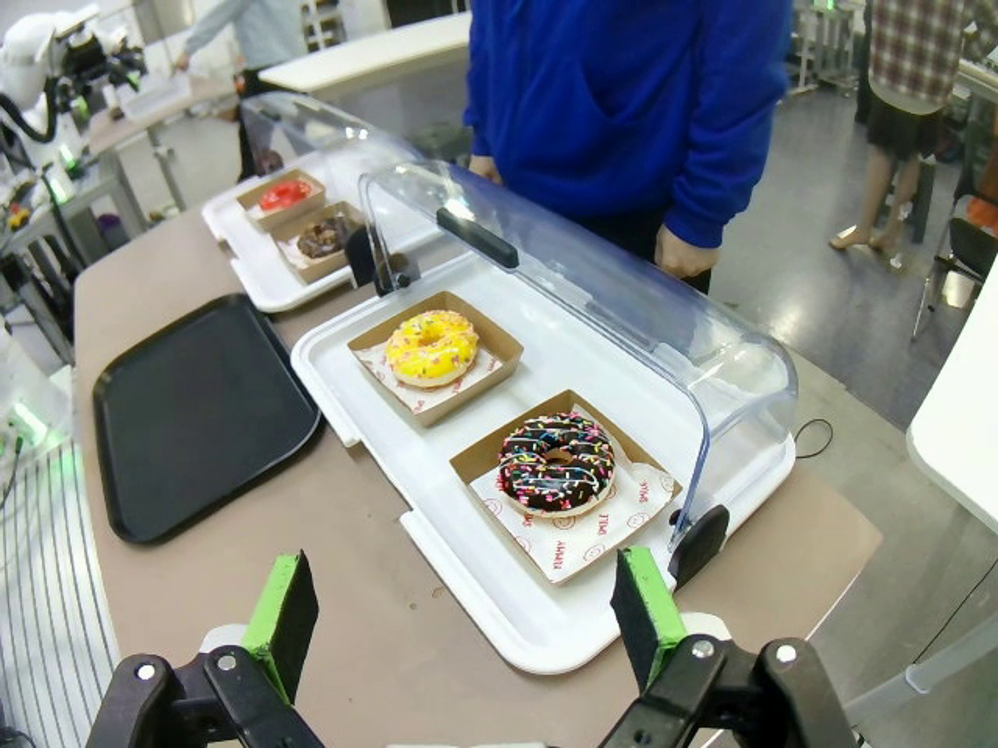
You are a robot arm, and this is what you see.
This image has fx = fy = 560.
- the yellow donut width: 0.090 meters.
- the yellow donut distance from lens: 0.552 meters.
